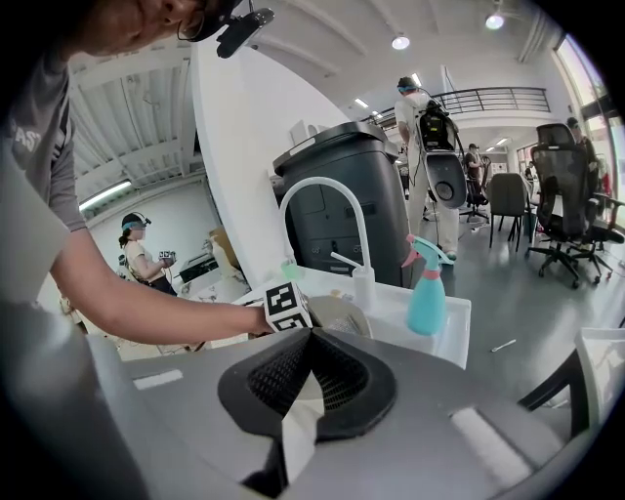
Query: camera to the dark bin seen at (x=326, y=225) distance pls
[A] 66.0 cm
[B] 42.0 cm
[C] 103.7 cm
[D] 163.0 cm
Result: [A]
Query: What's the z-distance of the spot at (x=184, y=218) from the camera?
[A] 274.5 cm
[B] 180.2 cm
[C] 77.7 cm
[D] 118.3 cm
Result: [A]
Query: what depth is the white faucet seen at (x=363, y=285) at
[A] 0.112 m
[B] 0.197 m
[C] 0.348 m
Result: [C]
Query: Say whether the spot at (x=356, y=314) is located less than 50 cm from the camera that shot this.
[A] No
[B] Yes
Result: [B]
